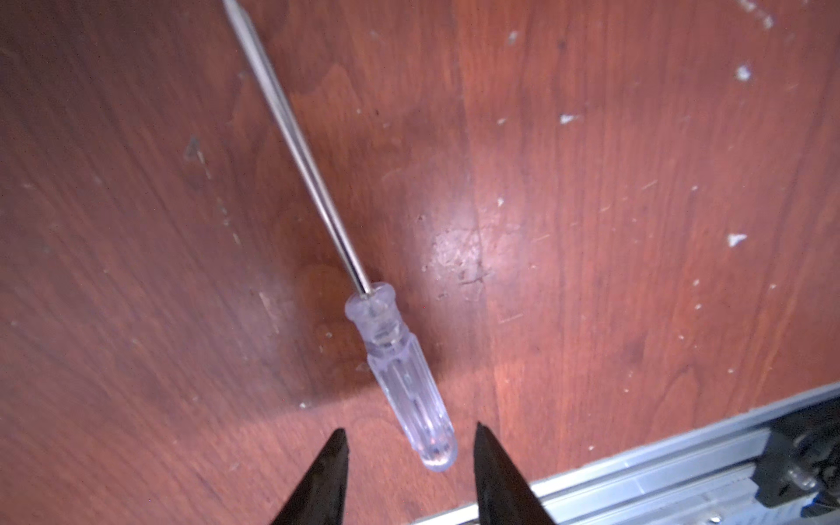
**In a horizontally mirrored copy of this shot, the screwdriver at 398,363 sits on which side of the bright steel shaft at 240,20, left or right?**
left

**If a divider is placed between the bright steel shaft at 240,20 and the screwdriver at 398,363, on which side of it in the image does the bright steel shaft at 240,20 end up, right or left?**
left

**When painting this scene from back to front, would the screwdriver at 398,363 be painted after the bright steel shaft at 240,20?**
no

